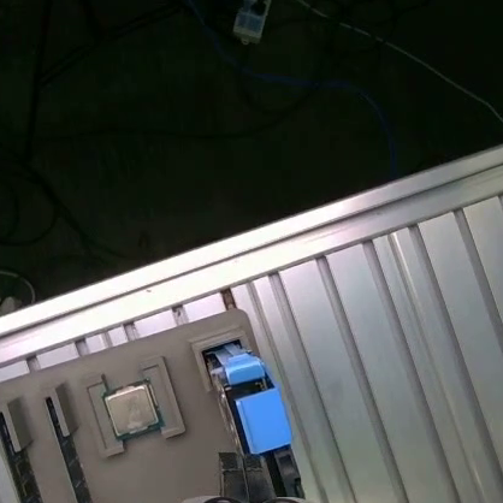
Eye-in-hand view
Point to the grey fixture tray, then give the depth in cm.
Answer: (190, 478), 36.0 centimetres
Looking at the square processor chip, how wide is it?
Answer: 3.3 centimetres.
